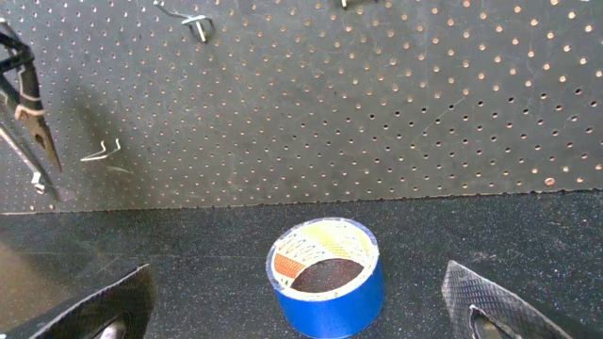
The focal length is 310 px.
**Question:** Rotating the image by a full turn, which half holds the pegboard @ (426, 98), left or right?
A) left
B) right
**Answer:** B)

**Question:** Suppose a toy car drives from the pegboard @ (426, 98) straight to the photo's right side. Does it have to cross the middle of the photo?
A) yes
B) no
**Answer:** B)

